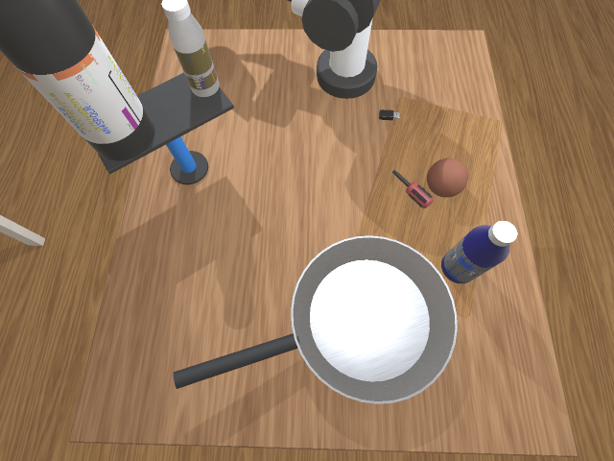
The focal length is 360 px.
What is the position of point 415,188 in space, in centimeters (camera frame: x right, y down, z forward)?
(18.7, -7.2, 62.6)

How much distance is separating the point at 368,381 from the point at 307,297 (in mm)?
151

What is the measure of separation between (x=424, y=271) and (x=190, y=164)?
0.438 m

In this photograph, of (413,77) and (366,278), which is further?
(413,77)

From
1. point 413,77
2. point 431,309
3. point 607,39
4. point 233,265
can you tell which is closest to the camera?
point 431,309

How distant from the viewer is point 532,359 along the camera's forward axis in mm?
544

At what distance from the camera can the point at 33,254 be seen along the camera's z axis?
147.7 centimetres

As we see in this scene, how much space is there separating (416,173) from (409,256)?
0.178 metres

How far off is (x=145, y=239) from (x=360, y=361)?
16.09 inches

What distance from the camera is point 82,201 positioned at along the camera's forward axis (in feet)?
5.137

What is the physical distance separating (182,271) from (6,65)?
2.052m

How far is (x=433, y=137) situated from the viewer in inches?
27.35

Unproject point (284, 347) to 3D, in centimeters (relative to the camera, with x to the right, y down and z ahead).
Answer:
(-3.2, 16.4, 51.0)

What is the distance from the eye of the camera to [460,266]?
0.537 metres

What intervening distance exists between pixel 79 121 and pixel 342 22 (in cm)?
40.5

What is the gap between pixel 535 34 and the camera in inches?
74.60

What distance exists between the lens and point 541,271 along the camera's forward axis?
4.662ft

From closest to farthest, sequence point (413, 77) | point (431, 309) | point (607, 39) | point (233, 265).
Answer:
point (431, 309)
point (233, 265)
point (413, 77)
point (607, 39)

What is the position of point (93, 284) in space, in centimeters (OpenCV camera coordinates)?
(-83.8, 21.3, 142.7)

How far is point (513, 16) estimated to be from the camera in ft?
6.379

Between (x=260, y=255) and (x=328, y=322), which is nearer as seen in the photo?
(x=328, y=322)

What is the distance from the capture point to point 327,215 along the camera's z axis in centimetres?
63.7
